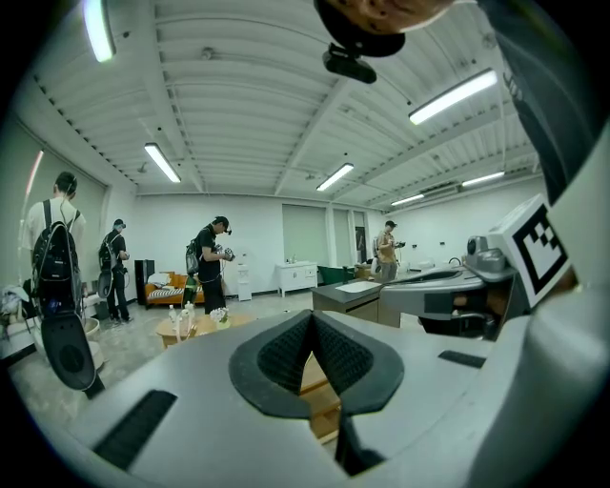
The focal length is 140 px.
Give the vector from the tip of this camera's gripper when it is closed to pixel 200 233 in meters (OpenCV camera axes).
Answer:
(-1.275, -0.153, 1.338)

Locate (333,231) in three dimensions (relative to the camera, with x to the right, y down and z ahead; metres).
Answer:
(0.771, -0.373, 4.670)

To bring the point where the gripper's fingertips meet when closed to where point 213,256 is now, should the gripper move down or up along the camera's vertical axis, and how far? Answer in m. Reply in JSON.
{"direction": "down", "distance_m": 0.110}

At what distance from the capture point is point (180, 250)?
108.49 inches

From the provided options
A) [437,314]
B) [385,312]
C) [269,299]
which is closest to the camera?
[437,314]

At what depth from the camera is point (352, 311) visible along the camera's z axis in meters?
0.949

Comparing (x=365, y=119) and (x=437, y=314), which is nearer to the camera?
(x=437, y=314)

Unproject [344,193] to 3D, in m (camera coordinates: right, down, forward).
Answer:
(1.031, -1.435, 4.076)

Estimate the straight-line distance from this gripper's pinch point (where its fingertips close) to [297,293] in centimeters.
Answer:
377.6

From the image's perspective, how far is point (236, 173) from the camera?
9.192 feet

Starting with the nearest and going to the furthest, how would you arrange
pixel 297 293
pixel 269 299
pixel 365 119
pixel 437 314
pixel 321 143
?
pixel 437 314
pixel 365 119
pixel 321 143
pixel 269 299
pixel 297 293

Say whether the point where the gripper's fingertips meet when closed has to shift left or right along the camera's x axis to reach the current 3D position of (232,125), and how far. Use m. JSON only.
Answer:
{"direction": "left", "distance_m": 1.070}

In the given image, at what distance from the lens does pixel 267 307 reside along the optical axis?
8.930ft

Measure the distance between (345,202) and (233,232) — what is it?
12.015ft

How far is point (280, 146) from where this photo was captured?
2129 millimetres

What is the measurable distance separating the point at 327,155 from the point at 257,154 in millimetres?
1277

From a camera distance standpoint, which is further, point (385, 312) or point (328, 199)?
point (328, 199)

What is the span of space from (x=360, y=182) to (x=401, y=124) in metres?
1.815

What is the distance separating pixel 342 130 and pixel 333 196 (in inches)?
106.61

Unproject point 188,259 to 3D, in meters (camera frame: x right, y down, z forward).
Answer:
(-1.387, 0.198, 1.363)

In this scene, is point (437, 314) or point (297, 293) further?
point (297, 293)

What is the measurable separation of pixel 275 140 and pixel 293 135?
28.6 centimetres

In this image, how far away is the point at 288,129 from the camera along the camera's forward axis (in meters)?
1.765

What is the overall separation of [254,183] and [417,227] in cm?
583.7

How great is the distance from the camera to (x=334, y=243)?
4.623 meters

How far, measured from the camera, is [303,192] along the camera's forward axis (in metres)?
4.130

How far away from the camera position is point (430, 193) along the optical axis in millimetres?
3711
